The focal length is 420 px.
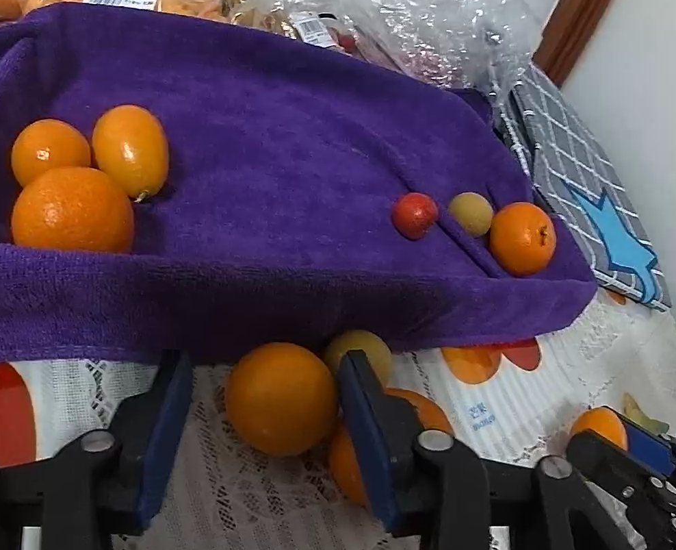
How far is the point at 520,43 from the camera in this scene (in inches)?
13.21

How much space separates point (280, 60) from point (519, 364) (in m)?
0.242

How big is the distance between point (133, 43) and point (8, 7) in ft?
0.444

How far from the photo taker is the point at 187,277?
108 mm

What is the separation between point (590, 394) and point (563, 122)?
34.6 cm

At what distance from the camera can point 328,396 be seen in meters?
0.115

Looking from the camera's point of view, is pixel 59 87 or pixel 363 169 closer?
pixel 59 87

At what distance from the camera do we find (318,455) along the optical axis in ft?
0.433

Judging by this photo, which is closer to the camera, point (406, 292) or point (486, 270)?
point (406, 292)

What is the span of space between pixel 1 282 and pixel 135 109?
0.312ft

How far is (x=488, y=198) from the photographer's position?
0.981ft

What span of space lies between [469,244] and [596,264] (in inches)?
5.97

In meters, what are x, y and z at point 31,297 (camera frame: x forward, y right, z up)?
(0.089, -0.079, -0.007)

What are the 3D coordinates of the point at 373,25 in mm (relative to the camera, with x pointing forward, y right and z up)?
(330, 40, 220)

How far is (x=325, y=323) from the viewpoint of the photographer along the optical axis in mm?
139

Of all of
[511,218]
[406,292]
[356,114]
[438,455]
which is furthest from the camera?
[356,114]

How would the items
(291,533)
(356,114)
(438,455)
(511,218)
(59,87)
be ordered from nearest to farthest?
1. (438,455)
2. (291,533)
3. (59,87)
4. (511,218)
5. (356,114)

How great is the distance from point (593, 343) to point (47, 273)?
315 mm

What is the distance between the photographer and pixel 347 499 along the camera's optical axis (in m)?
0.126

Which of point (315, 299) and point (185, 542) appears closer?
point (185, 542)

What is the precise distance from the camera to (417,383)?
0.556ft

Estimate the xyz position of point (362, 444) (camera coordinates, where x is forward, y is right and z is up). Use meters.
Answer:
(0.091, 0.007, -0.039)

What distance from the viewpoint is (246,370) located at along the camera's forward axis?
0.369 ft
